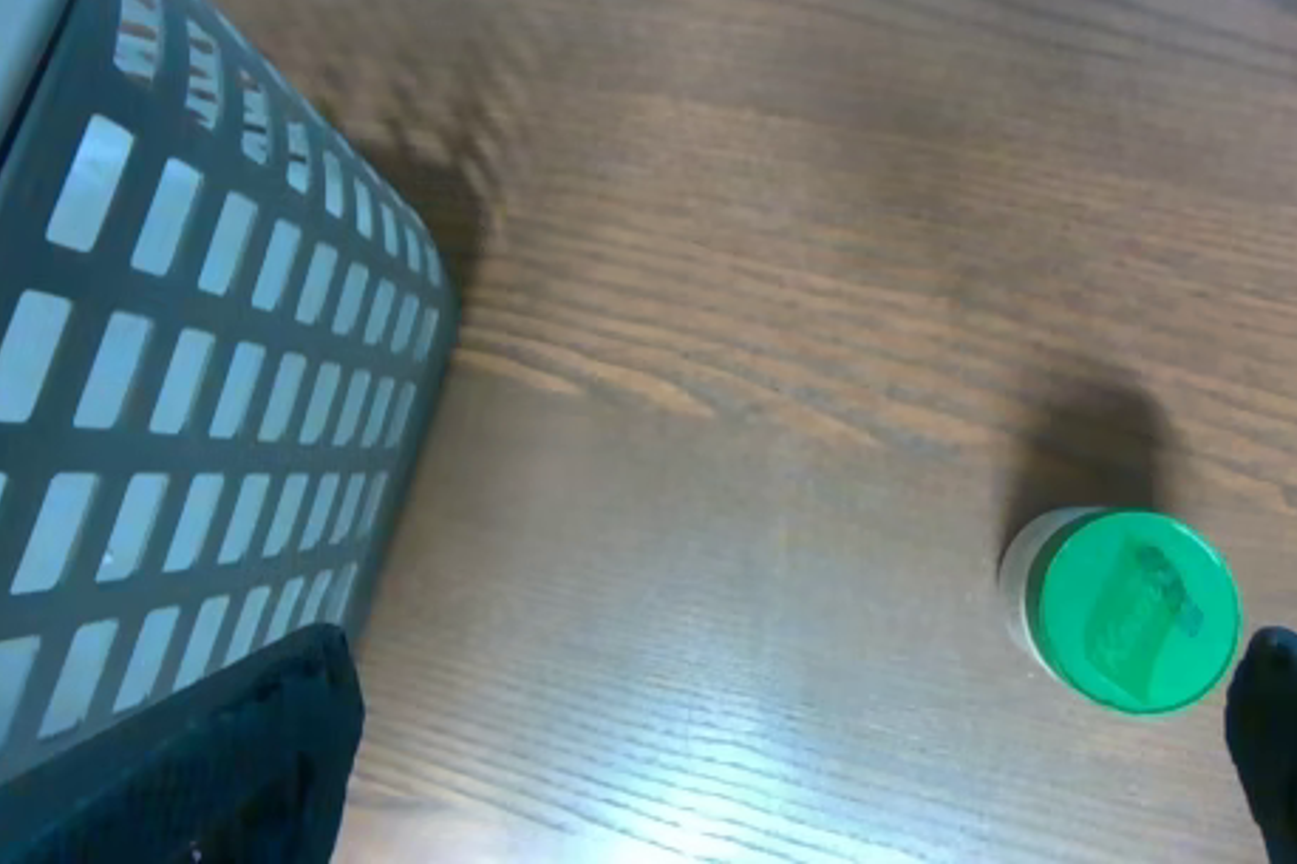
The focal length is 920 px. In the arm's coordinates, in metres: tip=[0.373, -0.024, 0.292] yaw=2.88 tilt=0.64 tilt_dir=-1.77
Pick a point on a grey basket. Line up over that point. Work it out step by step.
Grey basket: at (165, 310)
Going straight down, the gripper lands at: (814, 564)
Gap right in the image ≈ -0.145 m
Gap up in the image ≈ 0.062 m
Image right, in the arm's axes = (cos(yaw), sin(yaw)) = (cos(2.88), sin(2.88)) = (-0.966, 0.259)
Image up, in the arm's axes = (-sin(yaw), cos(yaw)) = (-0.259, -0.966)
Move = gap right * image right + gap up * image up = -0.145 * (-0.966, 0.259) + 0.062 * (-0.259, -0.966) = (0.124, -0.097) m
Goal = tip + move = (0.373, -0.024) + (0.124, -0.097) = (0.497, -0.121) m
Distance to move = sqrt(0.124^2 + (-0.097)^2) = 0.157 m
Already lined up (within 0.02 m)? 0.157 >= 0.02, so no
